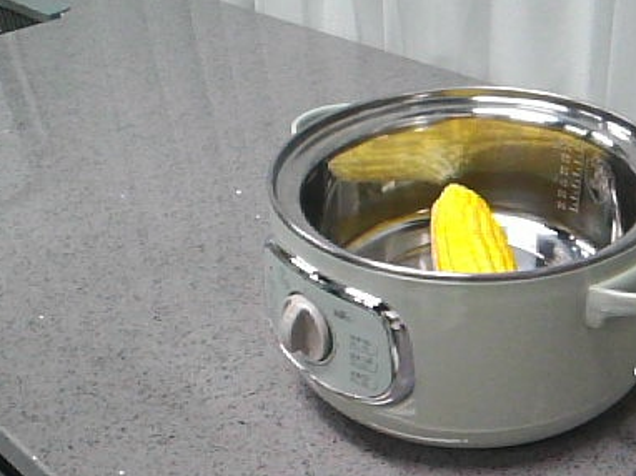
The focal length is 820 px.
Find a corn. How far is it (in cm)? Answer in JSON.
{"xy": [468, 242], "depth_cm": 49.4}
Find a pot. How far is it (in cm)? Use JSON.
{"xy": [480, 360], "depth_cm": 41.6}
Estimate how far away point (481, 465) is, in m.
0.477
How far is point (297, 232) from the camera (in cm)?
43.0
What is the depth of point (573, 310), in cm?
41.0
